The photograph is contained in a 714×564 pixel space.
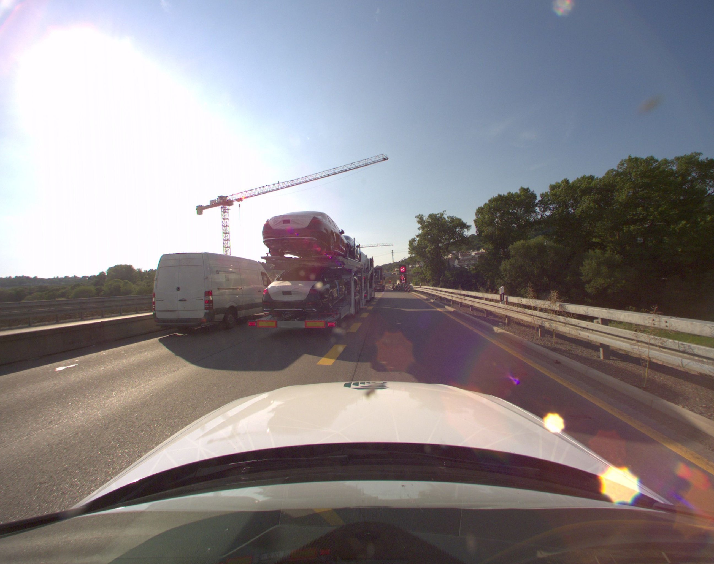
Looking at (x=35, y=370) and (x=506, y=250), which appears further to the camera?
(x=506, y=250)

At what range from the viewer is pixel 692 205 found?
54081 millimetres

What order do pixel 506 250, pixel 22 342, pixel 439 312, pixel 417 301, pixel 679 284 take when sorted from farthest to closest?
pixel 506 250
pixel 679 284
pixel 417 301
pixel 439 312
pixel 22 342

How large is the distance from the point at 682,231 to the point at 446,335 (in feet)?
221

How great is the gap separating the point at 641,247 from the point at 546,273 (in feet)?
52.5

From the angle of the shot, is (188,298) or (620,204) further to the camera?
(620,204)

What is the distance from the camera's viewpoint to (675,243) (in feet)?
153

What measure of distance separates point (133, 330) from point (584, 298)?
66260 millimetres

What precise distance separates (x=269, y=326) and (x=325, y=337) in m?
1.54

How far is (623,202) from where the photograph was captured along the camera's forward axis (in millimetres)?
51972

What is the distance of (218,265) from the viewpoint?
8.85 metres

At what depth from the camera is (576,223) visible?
60.4 m

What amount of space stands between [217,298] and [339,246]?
4.31 meters

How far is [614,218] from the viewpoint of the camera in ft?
174

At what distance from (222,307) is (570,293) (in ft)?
245

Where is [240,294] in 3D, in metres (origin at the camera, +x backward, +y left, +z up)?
(-9.86, 4.49, -0.52)

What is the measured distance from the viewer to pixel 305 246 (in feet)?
27.0

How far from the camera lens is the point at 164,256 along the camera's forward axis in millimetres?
7847

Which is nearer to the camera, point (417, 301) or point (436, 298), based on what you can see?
point (417, 301)

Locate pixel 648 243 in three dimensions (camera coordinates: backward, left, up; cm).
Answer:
(-5231, -5603, 715)

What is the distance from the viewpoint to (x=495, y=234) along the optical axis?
6849 cm

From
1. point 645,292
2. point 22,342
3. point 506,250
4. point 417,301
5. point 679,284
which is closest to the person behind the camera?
point 22,342

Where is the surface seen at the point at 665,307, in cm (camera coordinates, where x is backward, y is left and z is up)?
(-4766, -5406, -474)
